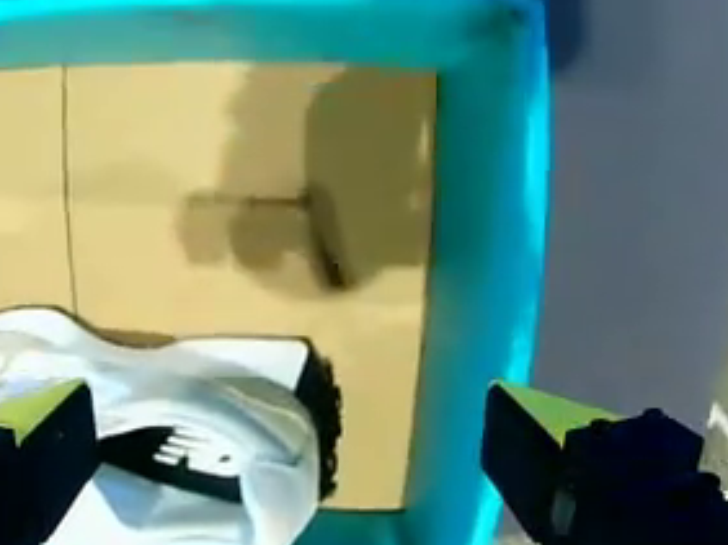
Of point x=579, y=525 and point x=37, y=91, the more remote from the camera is point x=37, y=91.
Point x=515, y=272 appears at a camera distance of 171 mm.
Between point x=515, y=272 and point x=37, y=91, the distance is 278 mm.
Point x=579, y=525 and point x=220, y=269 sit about 257 mm from each other.
